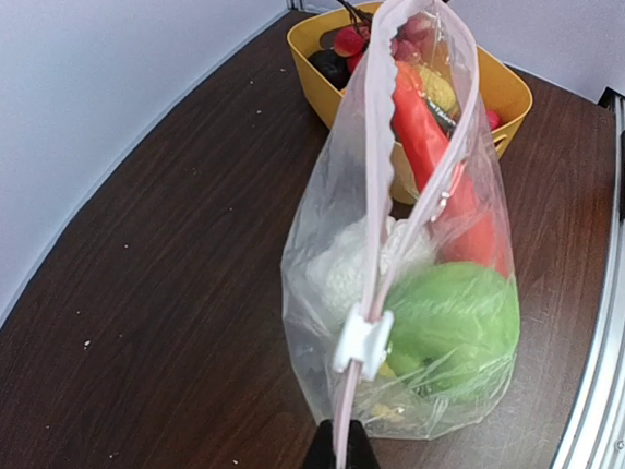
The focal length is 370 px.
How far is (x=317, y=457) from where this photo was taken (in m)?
0.071

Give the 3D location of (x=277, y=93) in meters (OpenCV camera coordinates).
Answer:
(-0.059, -0.229, 0.567)

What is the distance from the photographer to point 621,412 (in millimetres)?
267

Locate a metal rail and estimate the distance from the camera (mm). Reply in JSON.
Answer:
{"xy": [612, 334], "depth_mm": 313}

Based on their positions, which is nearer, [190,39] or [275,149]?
[275,149]

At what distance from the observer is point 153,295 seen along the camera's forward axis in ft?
1.351

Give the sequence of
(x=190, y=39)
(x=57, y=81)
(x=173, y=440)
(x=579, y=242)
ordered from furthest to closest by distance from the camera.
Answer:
(x=190, y=39), (x=57, y=81), (x=579, y=242), (x=173, y=440)

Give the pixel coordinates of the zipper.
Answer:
(376,159)

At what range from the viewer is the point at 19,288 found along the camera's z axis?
0.446 metres

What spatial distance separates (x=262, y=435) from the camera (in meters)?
0.321

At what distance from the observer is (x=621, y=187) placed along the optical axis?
40.7cm

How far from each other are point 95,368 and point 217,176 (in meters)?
0.298

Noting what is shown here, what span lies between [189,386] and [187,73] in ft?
1.767

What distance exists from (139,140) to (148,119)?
50 mm

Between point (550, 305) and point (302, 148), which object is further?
point (302, 148)

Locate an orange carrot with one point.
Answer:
(427, 136)

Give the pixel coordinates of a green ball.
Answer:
[458, 322]

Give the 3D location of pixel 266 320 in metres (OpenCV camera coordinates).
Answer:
(-0.049, 0.091, 0.381)

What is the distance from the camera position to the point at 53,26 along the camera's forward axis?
14.31 inches

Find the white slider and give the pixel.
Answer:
(363, 340)

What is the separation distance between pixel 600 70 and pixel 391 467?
735 mm

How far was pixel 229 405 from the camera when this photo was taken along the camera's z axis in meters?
0.339
